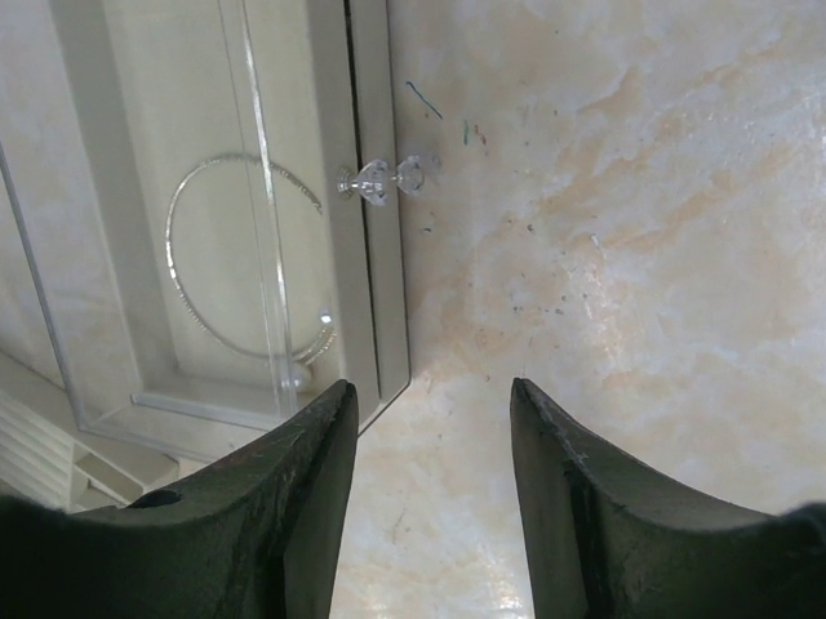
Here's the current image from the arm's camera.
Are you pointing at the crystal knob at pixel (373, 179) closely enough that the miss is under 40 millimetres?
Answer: yes
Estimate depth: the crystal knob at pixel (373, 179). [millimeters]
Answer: 227
